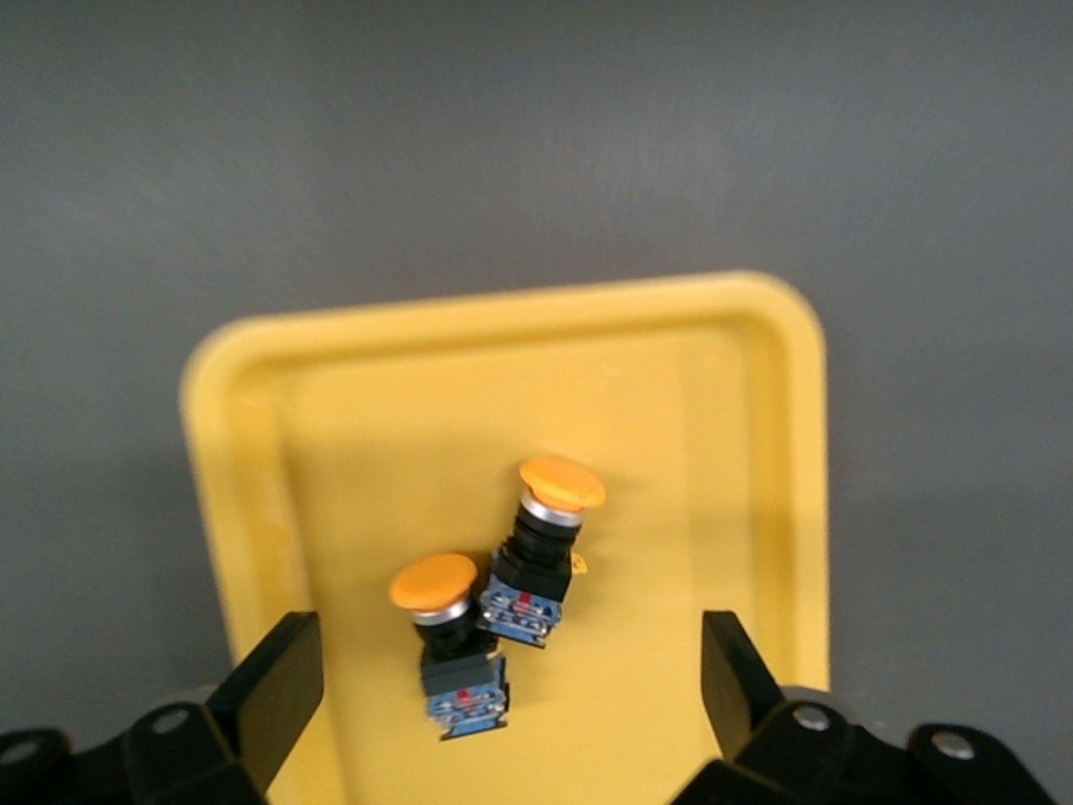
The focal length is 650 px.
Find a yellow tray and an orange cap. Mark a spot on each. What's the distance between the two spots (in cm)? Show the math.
Yellow tray: pixel (359, 436), depth ≈ 30.0 cm
Orange cap: pixel (433, 582), depth ≈ 28.6 cm
Difference in the image plane ≈ 7.3 cm
Depth difference = 30.0 − 28.6 = 1.4 cm
Distance = √(difference in the image plane² + depth difference²) = √(7.3² + 1.4²) = 7.4 cm
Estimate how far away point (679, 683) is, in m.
0.329
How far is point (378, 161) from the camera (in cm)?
28.0
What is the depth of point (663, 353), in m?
0.297
